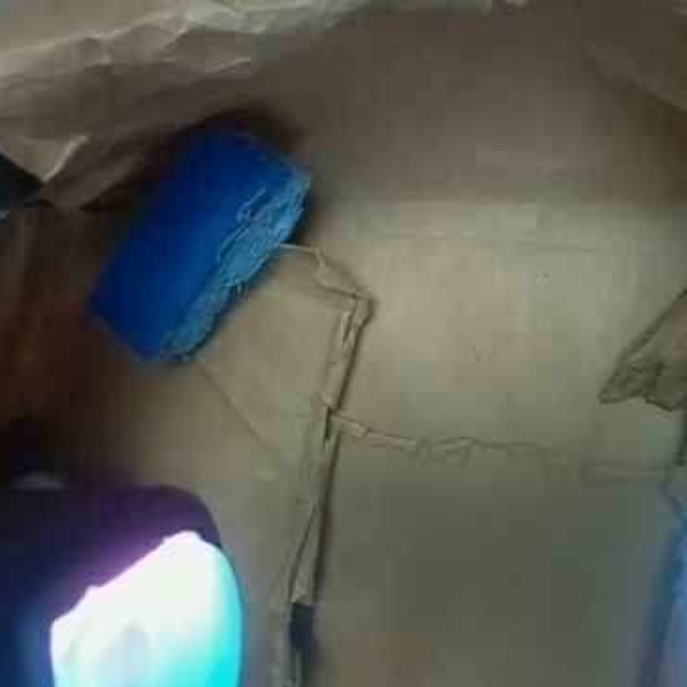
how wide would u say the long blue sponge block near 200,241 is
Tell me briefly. Something like 37 millimeters.
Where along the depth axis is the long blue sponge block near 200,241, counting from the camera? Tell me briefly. Roughly 173 millimeters.
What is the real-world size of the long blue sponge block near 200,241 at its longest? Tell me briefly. close to 72 millimeters
